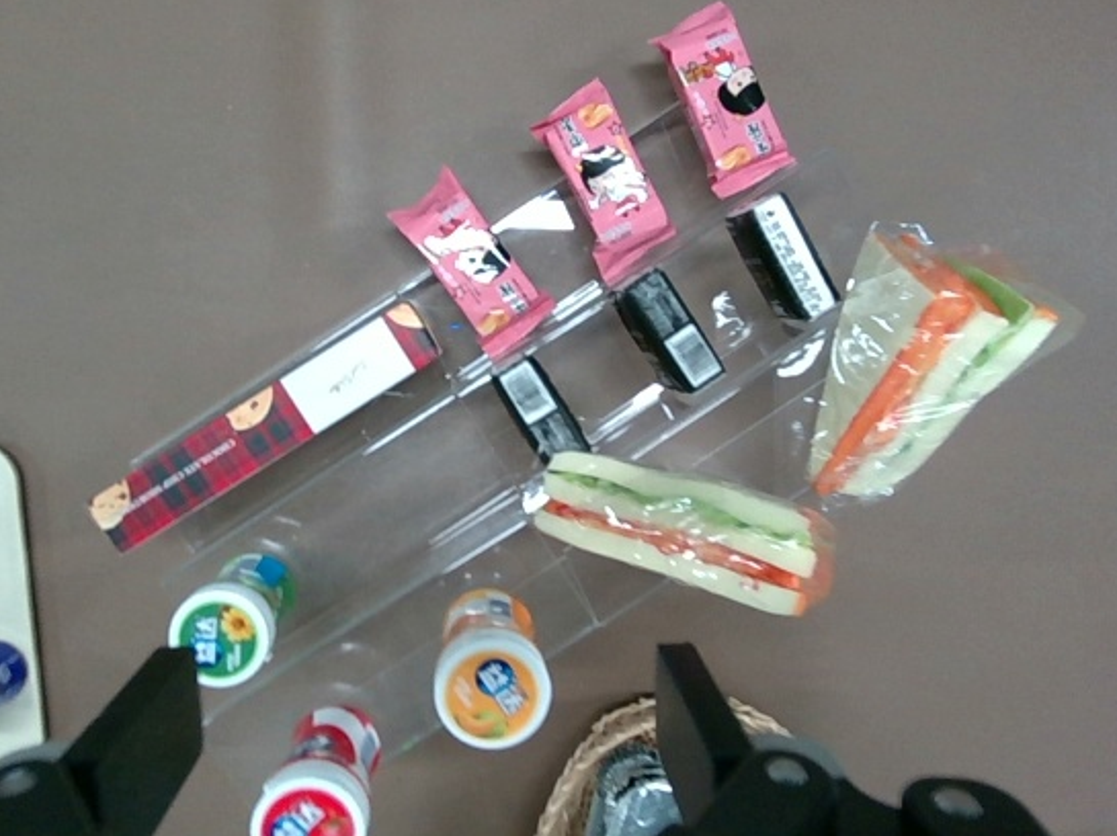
Query: How long is the sandwich near (736,544) please? Tell me briefly.
Result: close to 15.7cm
Query: Is the breadth of the sandwich near (736,544) smaller than 3cm?
Result: No
Query: Looking at this photo, what's the depth of the sandwich near (736,544)? Tell me briefly.
Result: About 37.4cm.
